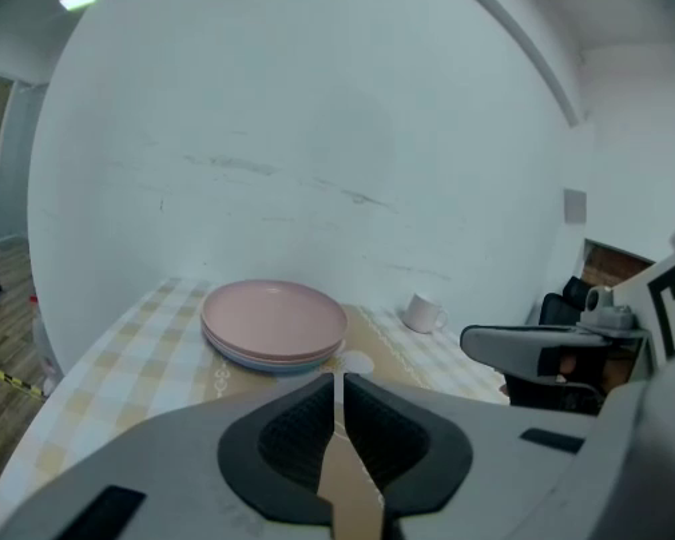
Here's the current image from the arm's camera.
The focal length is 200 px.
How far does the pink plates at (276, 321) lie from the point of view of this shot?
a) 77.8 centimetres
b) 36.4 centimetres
b)
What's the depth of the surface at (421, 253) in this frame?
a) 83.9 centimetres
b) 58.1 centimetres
b)
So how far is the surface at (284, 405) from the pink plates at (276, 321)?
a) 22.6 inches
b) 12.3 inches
b)
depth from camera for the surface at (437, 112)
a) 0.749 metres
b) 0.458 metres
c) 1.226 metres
b)
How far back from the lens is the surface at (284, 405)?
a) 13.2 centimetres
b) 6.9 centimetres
b)
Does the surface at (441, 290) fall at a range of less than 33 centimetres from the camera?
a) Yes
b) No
b)
